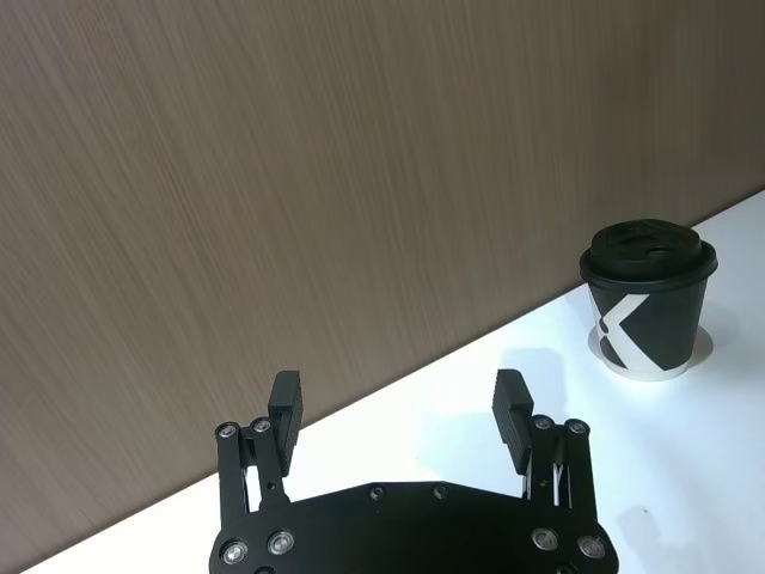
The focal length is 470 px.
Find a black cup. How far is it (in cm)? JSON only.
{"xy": [647, 268], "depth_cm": 32.3}
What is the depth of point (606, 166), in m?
0.495
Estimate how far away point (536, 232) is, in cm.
48.1
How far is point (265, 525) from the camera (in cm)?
12.5
